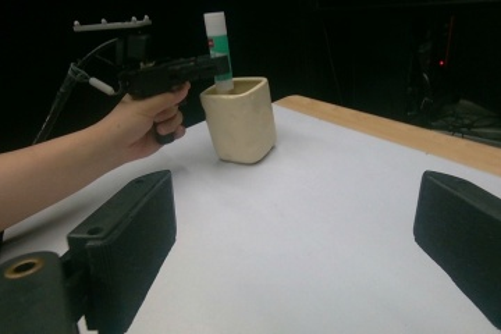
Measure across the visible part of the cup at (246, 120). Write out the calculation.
Physical size ≈ 9.2 cm
Opposite edges: (209, 129), (271, 114)
Apparent size = √((271 - 209)² + (129 - 114)²) = 64 px
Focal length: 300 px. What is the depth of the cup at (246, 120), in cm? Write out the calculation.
Distance = focal length · physical size / apparent size = 300 · 9.2 / 64 = 43.1 cm
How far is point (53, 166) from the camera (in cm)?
34.6
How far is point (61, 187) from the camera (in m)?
0.359
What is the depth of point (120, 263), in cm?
6.7
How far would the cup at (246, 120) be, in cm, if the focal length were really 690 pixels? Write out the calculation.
Distance = focal length · physical size / apparent size = 690 · 9.2 / 64 = 99.2 cm
